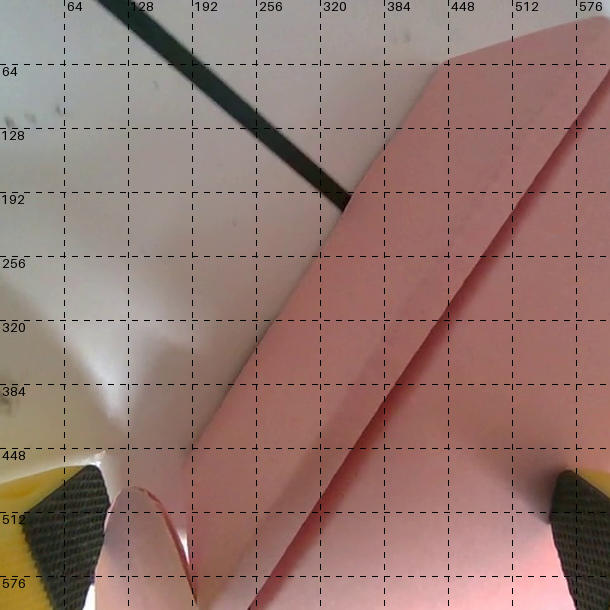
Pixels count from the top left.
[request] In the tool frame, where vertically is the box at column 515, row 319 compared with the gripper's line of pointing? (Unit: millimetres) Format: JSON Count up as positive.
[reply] {"up_mm": 35}
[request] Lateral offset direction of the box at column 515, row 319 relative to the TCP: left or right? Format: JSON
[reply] {"result": "right"}
